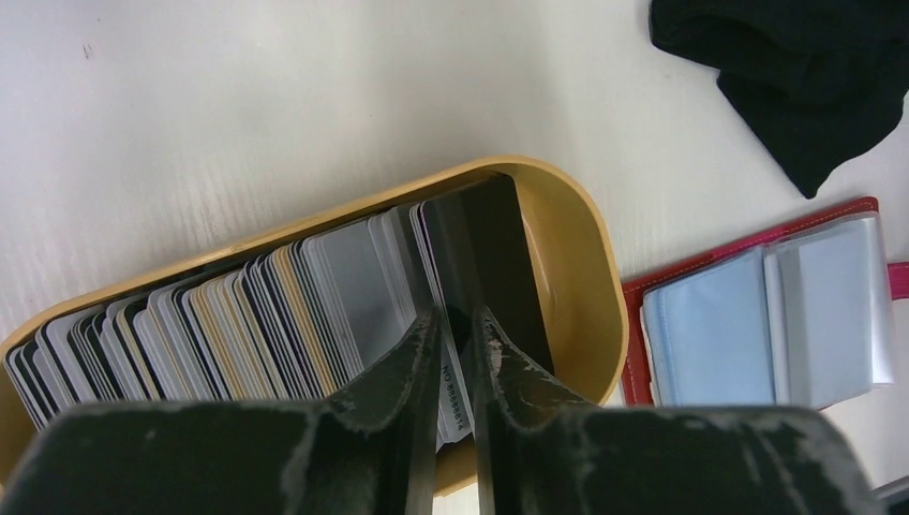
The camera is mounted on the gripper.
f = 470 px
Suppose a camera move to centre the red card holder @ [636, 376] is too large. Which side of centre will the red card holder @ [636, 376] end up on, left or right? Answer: left
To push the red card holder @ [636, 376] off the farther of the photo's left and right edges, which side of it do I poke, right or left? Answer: right
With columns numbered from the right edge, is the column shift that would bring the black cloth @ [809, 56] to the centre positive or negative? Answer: positive
